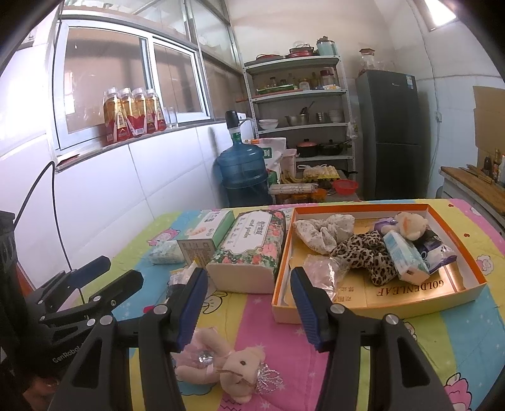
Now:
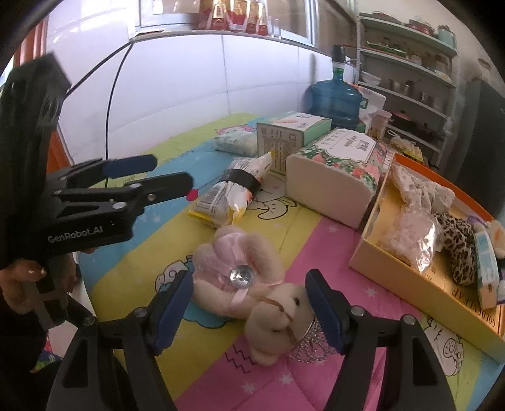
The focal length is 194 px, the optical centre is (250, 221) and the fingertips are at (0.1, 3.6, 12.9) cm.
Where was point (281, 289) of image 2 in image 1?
[230, 358]
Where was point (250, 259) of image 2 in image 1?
[207, 346]
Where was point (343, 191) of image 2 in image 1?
[251, 275]
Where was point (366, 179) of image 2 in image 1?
[263, 262]
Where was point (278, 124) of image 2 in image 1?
[192, 237]
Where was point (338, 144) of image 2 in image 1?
[239, 238]
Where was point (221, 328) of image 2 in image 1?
[210, 392]
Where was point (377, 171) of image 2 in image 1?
[273, 247]
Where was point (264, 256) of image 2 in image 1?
[212, 342]
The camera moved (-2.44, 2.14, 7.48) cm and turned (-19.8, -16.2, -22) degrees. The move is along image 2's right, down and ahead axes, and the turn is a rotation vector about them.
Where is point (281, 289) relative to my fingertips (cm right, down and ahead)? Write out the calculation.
In image 1: (230, 358)
Lens distortion: too large to triangulate
Depth by eye ~ 10.4 cm
Right of the camera ~ 1.7 cm
Down from the camera ~ 3.8 cm
From the fingertips = (right, down, depth) - fingertips = (1.7, 3.8, 10.4) - (0.1, 3.6, 12.9) = (1.6, 0.2, -2.5) cm
Between the fingers? yes
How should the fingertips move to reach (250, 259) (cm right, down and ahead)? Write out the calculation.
In image 1: (207, 346)
Lens distortion: too large to triangulate
Depth by eye ~ 12.1 cm
Right of the camera = (x - centre x) * depth / focal length = (250 - 250) * 12.1 / 194 = 0.0 cm
Down from the camera = (y - centre y) * depth / focal length = (259 - 221) * 12.1 / 194 = 2.4 cm
From the fingertips = (right, down, depth) - fingertips = (0.0, 2.4, 12.1) - (0.1, 3.6, 12.9) = (-0.1, -1.2, -0.8) cm
Between the fingers? maybe
